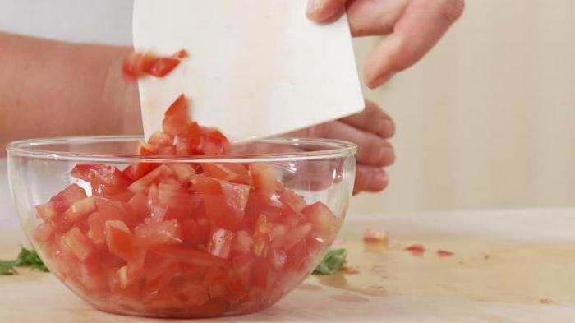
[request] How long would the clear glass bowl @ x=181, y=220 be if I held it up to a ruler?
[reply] 7.6in
